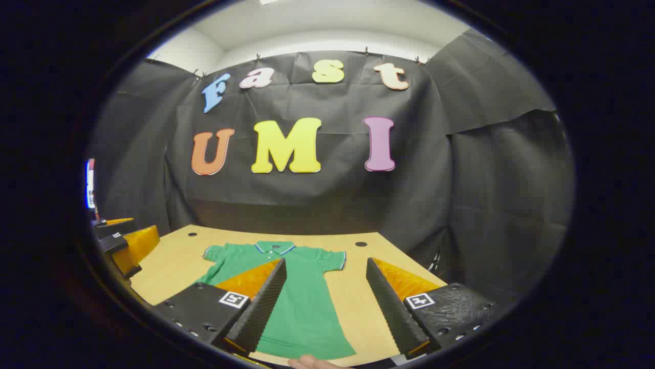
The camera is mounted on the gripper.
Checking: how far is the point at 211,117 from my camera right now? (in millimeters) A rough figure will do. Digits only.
744
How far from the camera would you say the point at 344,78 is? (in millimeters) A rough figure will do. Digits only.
775
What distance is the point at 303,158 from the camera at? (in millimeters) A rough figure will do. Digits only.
762
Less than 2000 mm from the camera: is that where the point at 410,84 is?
yes
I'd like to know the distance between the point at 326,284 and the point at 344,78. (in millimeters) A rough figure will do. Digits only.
1134
